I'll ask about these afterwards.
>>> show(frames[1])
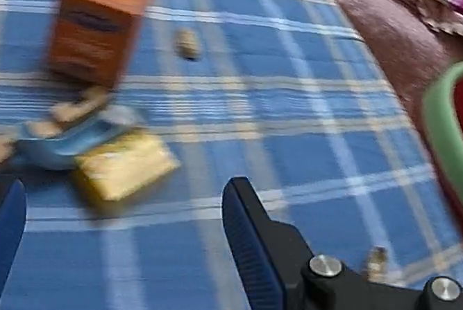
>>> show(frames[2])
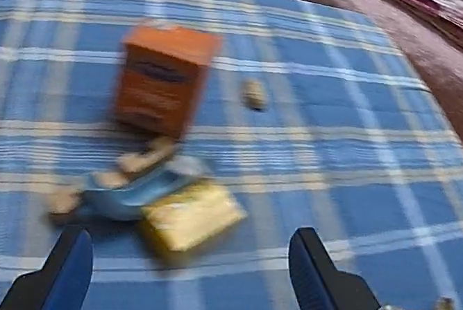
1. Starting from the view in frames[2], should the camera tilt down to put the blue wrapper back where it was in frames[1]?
Yes.
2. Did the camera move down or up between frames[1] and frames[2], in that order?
Up.
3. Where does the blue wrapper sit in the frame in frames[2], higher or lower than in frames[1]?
Lower.
